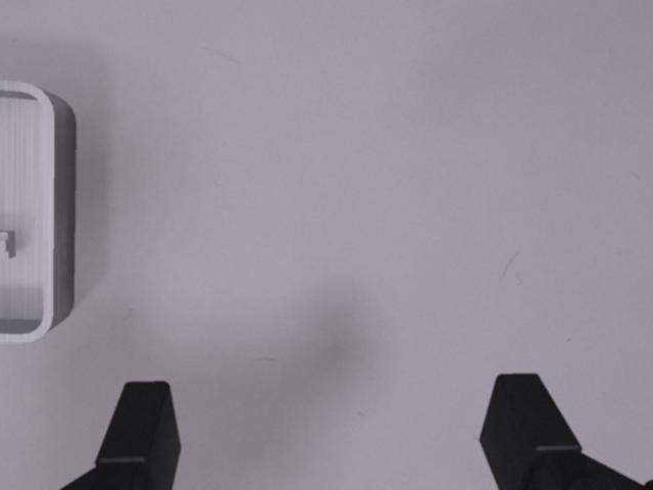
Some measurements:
- jaw alignment to the spot at pixel column 431, row 63: Right: 59 mm; up: 52 mm
- required lateral move for the spot at pixel column 609, row 343: Right
- remaining TCP advance to the spot at pixel column 431, row 63: 162 mm
- left or right from the gripper to the spot at pixel column 217, row 408: Left
